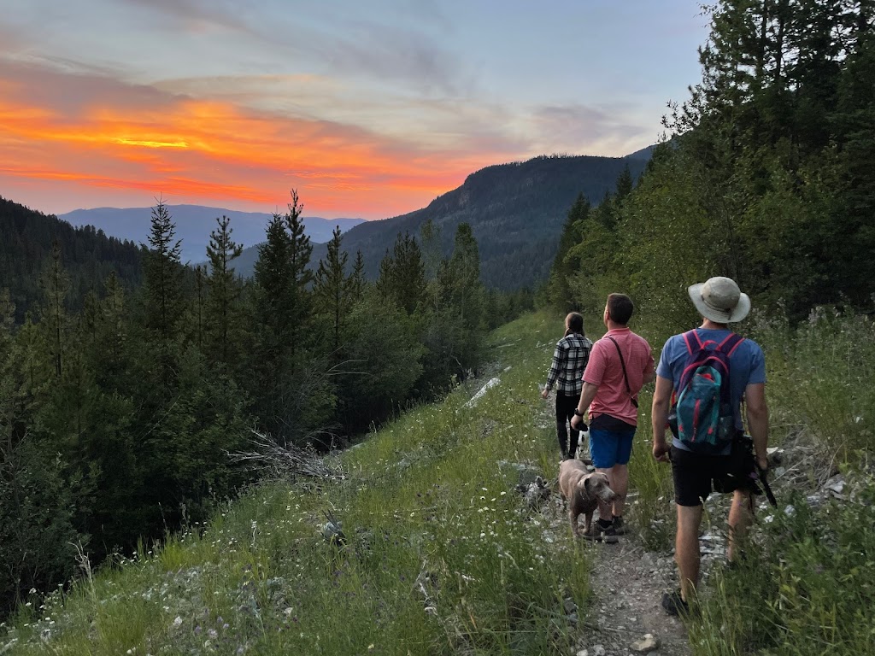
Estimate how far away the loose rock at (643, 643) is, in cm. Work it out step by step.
Endpoints: (633, 652), (657, 637)
True size ≈ 17.4 cm
Apparent size = √((657 − 633)² + (652 − 637)²) = 28 px
Focal length ≈ 500 px
Distance = focal length × true size ÷ apparent size = 500 × 17.4 ÷ 28 = 310.7 cm
